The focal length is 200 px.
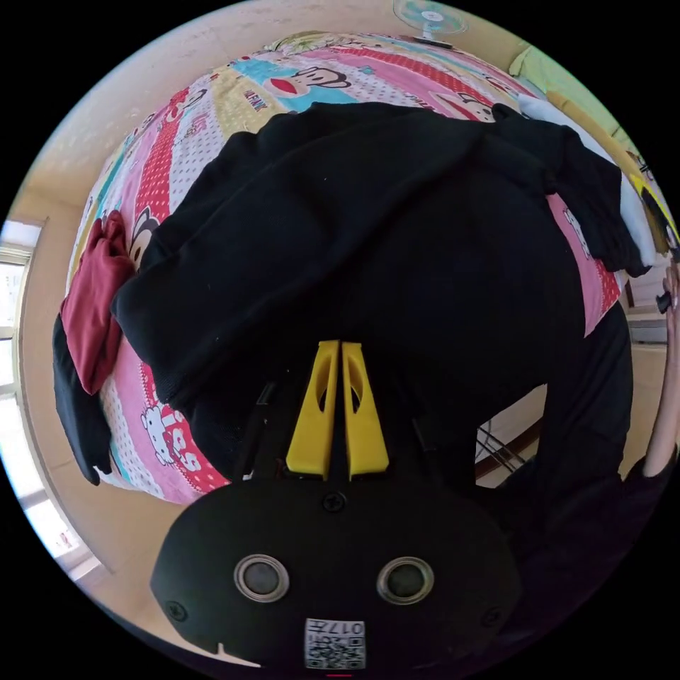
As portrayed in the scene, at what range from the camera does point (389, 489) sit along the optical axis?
49mm

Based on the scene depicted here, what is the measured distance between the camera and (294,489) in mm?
48

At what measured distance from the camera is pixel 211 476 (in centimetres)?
17.9

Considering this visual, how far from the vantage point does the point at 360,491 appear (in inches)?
1.90

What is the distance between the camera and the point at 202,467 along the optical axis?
17.8 centimetres
